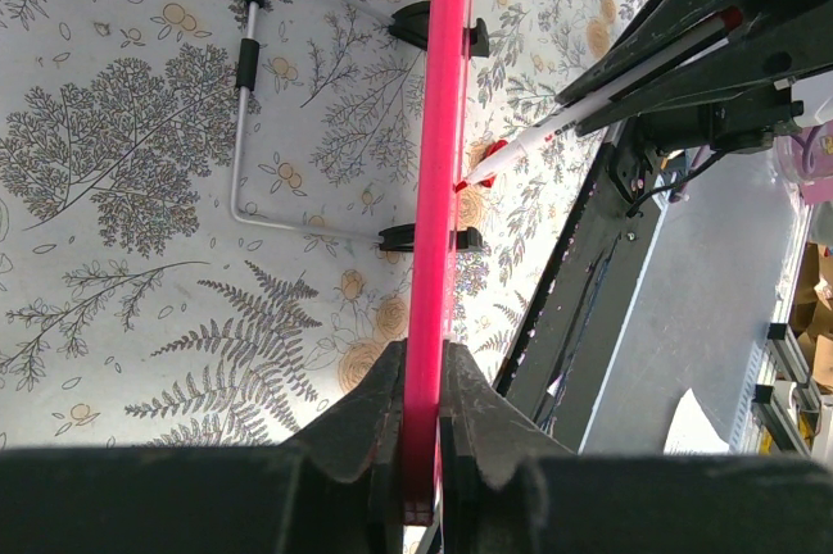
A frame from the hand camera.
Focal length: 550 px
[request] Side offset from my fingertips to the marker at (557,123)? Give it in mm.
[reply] 52 mm to the right.
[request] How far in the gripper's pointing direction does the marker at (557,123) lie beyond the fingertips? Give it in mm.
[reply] 120 mm.
